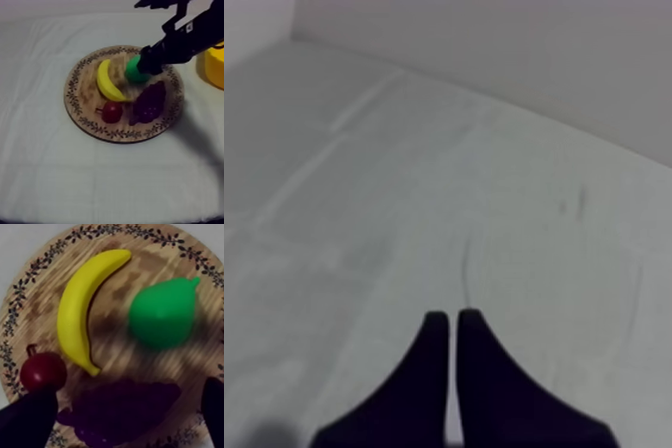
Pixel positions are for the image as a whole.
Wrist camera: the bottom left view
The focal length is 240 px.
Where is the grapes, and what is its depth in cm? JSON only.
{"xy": [116, 407], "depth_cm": 21.9}
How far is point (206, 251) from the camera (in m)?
0.270
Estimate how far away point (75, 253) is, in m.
0.285
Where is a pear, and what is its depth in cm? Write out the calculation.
Location: (162, 312)
Endpoints: (164, 280), (164, 348)
Span in pixels = 348 - 280 = 68 px
Real span ≈ 6.7 cm
Depth = focal length * real span / span in pixels = 240 * 6.7 / 68 = 23.6 cm
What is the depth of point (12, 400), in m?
0.254
